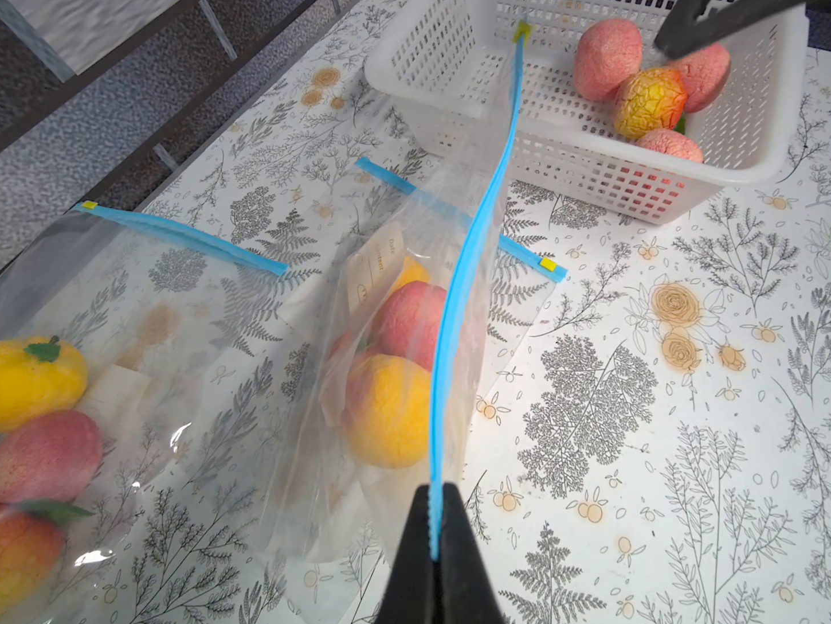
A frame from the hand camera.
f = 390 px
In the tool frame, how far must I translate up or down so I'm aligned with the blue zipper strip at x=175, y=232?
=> Down: 0.051 meters
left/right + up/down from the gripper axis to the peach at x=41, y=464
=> Left: 0.276 meters; down: 0.143 meters
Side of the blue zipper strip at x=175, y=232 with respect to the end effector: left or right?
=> Left
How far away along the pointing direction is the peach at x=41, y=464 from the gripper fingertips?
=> ~0.127 meters
